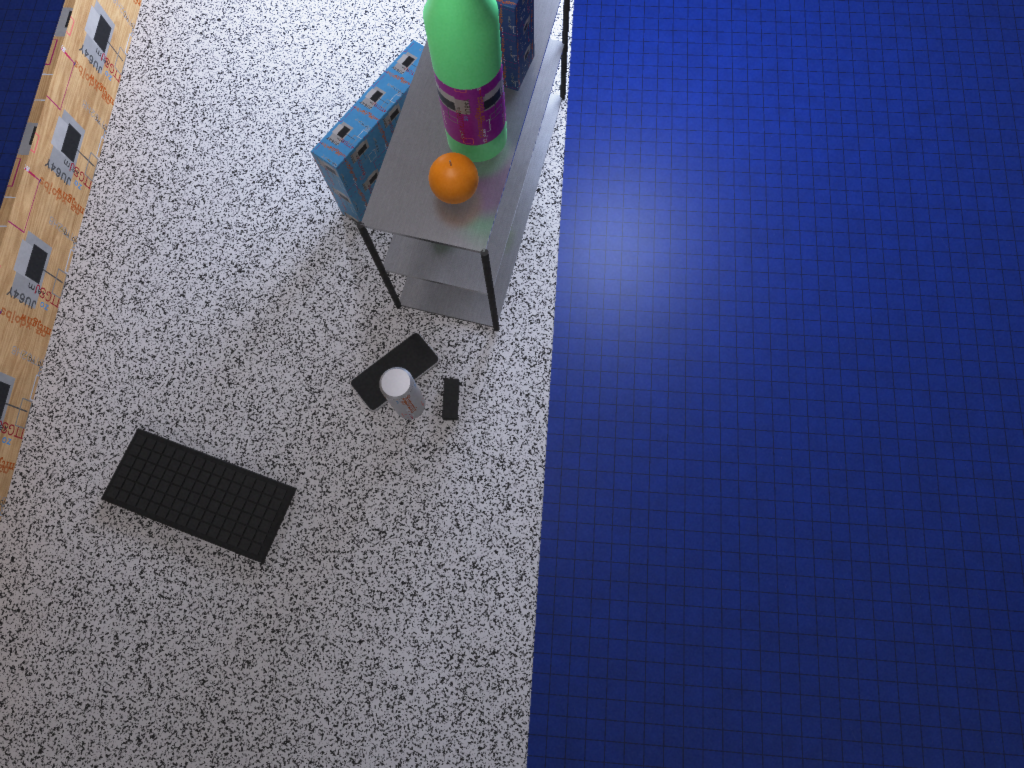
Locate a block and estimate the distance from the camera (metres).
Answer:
[450, 399], 1.237 metres

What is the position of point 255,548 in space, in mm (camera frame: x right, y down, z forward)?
(-415, 266, 1178)

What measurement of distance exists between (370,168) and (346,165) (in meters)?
0.072

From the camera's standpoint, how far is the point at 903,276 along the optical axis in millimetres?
2033

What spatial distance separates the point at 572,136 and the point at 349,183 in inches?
45.37

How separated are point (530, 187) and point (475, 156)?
337 millimetres

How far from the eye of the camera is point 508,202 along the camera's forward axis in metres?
1.195

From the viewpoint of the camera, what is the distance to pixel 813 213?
2.100m

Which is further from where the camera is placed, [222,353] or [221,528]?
[222,353]

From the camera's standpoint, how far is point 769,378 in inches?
77.27

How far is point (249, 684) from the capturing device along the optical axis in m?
1.135

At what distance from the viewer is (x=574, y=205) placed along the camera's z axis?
2137 millimetres

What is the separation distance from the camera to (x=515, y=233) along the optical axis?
133.7 centimetres

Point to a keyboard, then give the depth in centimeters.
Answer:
(200, 495), 121.0 centimeters

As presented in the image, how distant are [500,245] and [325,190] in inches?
16.66

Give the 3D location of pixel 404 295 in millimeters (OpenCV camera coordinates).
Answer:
(-193, -159, 1310)

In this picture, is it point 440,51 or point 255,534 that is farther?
point 255,534

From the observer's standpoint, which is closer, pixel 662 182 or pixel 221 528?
pixel 221 528

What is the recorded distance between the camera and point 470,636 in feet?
3.750
